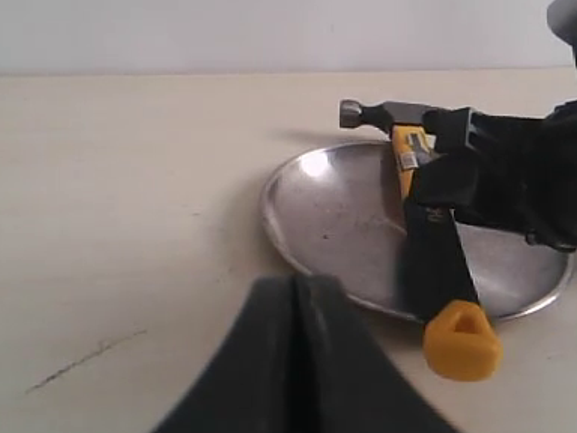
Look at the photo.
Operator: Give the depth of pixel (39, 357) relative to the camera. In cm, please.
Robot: The depth is 38.6 centimeters.
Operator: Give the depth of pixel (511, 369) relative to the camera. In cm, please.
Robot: The depth is 40.7 centimeters.
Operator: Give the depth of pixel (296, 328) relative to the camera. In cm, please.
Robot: The depth is 9.9 centimeters.
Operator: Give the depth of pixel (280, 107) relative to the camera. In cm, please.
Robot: The depth is 65.0 centimeters.
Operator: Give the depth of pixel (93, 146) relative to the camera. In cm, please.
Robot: The depth is 56.6 centimeters.
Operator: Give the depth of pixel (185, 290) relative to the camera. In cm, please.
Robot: The depth is 43.6 centimeters.
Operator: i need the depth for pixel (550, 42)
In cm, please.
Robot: Maybe 76.9 centimeters.
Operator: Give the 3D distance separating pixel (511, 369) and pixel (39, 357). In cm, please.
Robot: About 24.5 centimeters, straight-line.
